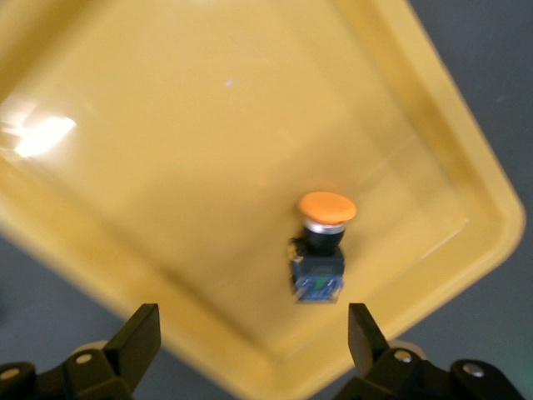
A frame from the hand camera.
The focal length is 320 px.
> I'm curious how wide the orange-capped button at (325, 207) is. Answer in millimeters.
Something like 38 millimeters.
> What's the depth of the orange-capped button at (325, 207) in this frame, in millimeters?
Depth: 220 millimeters.
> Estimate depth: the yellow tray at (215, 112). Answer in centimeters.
I'd say 21.3 centimeters.
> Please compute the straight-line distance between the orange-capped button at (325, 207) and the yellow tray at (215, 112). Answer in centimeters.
Close to 9.8 centimeters.
